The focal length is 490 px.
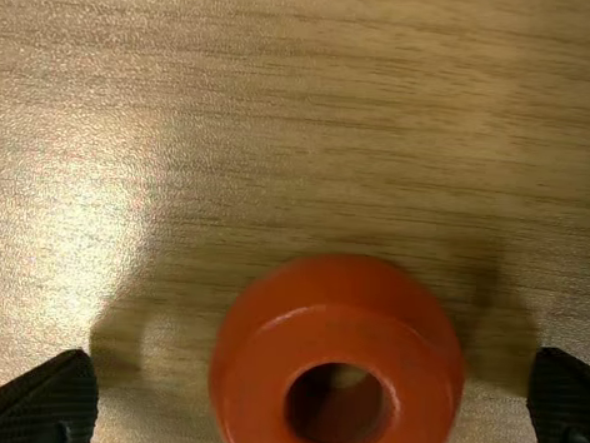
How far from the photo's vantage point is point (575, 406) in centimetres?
7.7

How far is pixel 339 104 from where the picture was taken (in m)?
0.083

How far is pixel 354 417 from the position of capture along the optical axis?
0.091 m

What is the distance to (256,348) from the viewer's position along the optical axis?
7.9 cm

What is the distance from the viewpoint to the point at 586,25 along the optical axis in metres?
0.078

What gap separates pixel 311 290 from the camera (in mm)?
81

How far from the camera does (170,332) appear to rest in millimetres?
96

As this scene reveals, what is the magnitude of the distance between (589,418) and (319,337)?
0.043 meters

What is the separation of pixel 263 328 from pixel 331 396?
27mm

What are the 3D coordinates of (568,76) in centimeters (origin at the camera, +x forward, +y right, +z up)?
(8.0, 4.7, 2.5)

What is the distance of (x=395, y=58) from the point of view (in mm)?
81

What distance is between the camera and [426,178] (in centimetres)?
8.6

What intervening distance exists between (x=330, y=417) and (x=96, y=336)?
48 millimetres

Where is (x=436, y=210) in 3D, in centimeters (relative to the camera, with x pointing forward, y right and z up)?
(8.7, 2.6, 0.2)

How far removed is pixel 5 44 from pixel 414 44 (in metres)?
0.071

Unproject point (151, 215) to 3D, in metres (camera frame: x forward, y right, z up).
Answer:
(0.090, -0.026, 0.001)

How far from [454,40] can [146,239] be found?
0.065 meters
